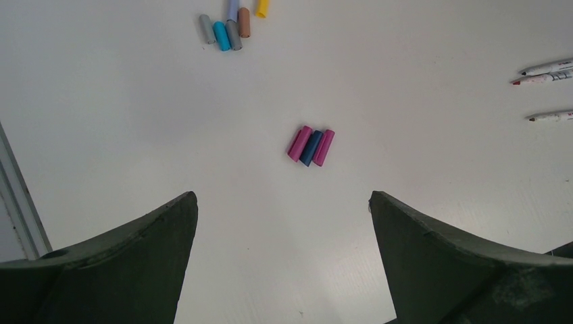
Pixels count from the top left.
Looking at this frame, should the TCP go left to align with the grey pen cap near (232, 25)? yes
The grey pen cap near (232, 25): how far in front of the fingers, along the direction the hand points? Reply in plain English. In the pointing direction, the distance still to close between the jaws and the grey pen cap near (232, 25) is 245 mm.
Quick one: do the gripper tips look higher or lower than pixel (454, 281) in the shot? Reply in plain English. The gripper tips are higher in the shot.
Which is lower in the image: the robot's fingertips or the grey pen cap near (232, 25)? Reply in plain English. The robot's fingertips are lower in the image.
